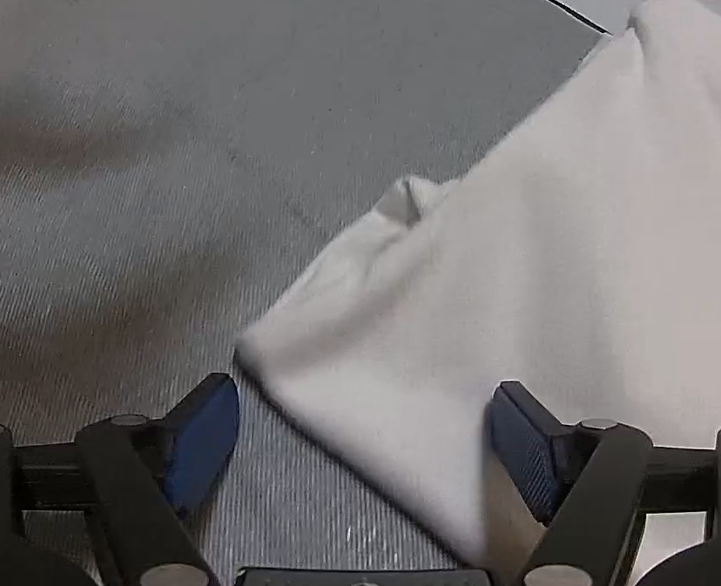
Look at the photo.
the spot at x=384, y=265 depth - 16cm
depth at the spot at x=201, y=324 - 18cm
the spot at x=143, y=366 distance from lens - 17cm
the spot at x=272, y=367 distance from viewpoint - 17cm
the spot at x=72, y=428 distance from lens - 15cm
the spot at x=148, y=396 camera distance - 16cm
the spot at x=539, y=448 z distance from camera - 11cm
